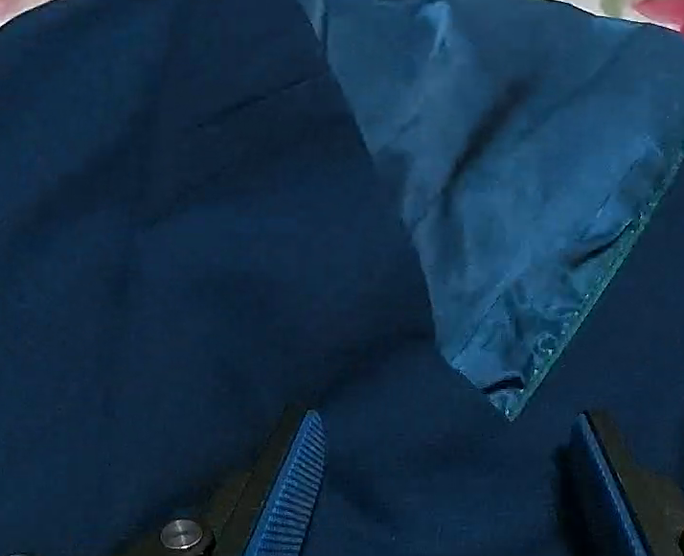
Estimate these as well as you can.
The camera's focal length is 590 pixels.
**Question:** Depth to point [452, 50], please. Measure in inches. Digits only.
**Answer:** 5.7

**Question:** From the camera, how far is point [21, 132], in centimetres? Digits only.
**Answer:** 13.1

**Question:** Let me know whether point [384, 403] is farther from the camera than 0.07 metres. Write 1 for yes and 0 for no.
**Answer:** 1

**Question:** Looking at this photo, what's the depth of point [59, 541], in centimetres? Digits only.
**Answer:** 8.9

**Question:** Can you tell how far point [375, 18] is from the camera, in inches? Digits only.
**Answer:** 6.0

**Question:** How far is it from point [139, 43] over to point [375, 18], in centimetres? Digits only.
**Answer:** 6.5

